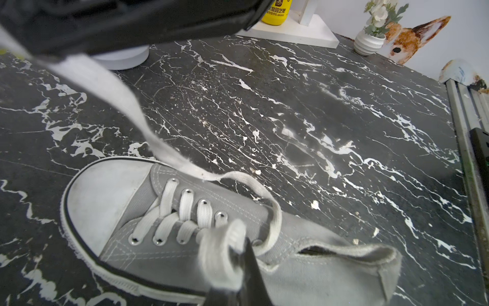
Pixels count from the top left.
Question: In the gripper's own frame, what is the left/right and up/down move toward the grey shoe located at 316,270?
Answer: It's 5.8 cm right and 4.7 cm down.

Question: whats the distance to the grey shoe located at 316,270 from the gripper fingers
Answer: Distance is 7.6 cm.

